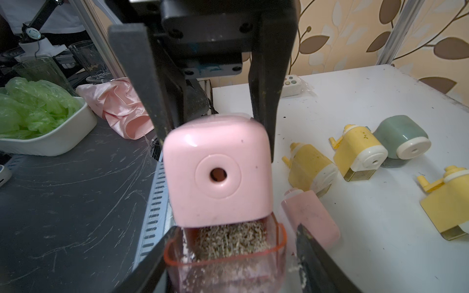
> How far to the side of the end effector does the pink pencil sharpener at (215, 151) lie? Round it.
I'd say 1 centimetre left.
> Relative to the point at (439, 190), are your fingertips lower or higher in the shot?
The fingertips are lower in the shot.
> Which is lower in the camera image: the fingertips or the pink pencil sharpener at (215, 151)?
In the camera image, the fingertips appear lower than the pink pencil sharpener at (215, 151).
